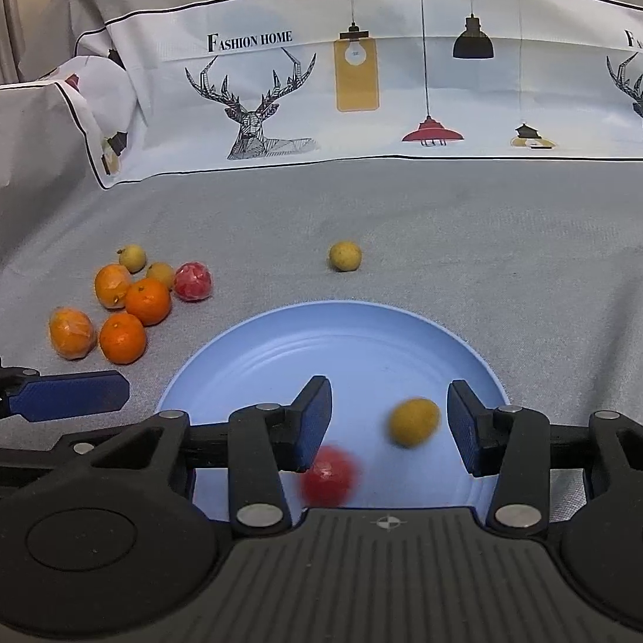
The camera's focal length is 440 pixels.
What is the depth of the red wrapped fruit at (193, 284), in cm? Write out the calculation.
True span ≈ 3.3 cm
Endpoints: (193, 261), (193, 303)
Apparent span = 303 − 261 = 42 px
Distance from the camera = focal length × true span ÷ apparent span = 440 × 3.3 ÷ 42 = 34.6 cm
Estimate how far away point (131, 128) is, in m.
0.551
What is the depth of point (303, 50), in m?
0.560
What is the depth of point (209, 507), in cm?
18.3
